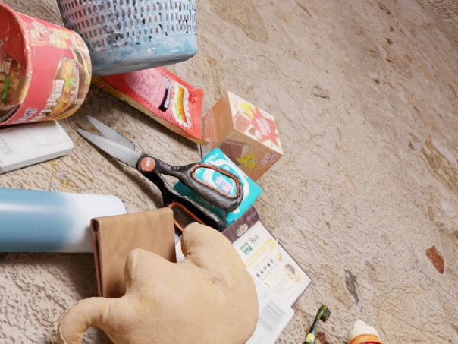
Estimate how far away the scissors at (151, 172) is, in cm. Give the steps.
Edges: (77, 130), (244, 194)
Actual size across the line of sight ≈ 22.4 cm
Apparent size = sqrt((244 - 77)^2 + (194 - 130)^2) = 179 px
Focal length ≈ 700 px
Distance = focal length * actual size / apparent size = 700 * 22.4 / 179 = 87.6 cm
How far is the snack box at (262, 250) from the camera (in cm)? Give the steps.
Edges: (236, 220), (297, 299)
Actual size across the line of sight ≈ 12.6 cm
Apparent size = sqrt((297 - 236)^2 + (299 - 220)^2) = 100 px
Distance = focal length * actual size / apparent size = 700 * 12.6 / 100 = 88.2 cm
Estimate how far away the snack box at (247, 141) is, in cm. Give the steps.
Edges: (208, 111), (279, 159)
Actual size across the line of sight ≈ 12.9 cm
Apparent size = sqrt((279 - 208)^2 + (159 - 111)^2) = 86 px
Distance = focal length * actual size / apparent size = 700 * 12.9 / 86 = 105.0 cm
